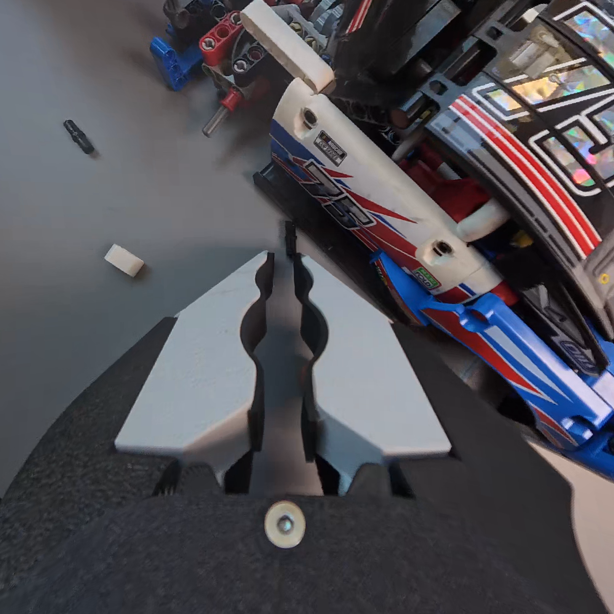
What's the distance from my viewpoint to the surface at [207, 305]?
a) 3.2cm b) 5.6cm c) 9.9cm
c)
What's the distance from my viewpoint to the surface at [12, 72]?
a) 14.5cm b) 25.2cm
a)
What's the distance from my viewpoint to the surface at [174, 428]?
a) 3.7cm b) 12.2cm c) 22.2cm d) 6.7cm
d)
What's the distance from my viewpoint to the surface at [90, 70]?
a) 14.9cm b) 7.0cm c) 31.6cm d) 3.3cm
a)
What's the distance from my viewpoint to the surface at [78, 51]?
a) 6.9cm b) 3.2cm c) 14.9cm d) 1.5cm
c)
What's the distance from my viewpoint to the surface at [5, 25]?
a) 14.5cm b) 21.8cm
a)
